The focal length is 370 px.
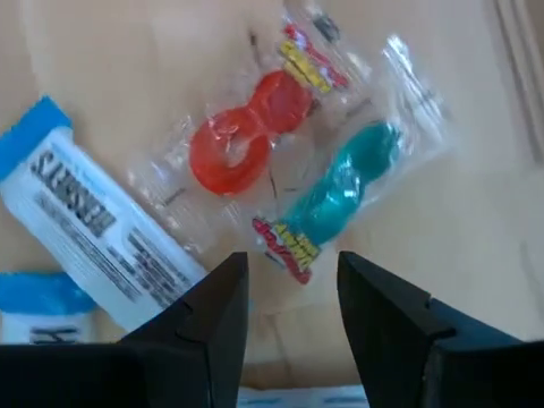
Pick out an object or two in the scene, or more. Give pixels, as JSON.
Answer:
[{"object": "red ring candy", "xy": [232, 153]}]

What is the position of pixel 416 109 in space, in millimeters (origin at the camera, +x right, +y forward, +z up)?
(46, 118, 30)

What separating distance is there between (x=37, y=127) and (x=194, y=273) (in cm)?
6.8

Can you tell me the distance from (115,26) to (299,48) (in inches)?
2.47

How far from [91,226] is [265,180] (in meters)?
0.056

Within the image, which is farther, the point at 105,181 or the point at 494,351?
the point at 105,181

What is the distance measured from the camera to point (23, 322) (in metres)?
0.114

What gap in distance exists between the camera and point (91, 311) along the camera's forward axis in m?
0.118

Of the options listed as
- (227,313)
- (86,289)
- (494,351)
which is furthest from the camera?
(86,289)

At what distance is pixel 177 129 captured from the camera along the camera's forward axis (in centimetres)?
12.1

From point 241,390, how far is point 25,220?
87 mm

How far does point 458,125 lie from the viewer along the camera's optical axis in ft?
0.387

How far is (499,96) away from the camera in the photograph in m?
0.117

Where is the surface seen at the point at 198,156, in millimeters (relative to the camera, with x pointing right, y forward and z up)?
(-23, 117, 15)

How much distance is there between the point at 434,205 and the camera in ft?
0.388

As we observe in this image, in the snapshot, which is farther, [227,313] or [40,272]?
[40,272]

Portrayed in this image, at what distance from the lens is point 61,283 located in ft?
0.384

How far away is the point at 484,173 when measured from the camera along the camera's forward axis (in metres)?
0.118
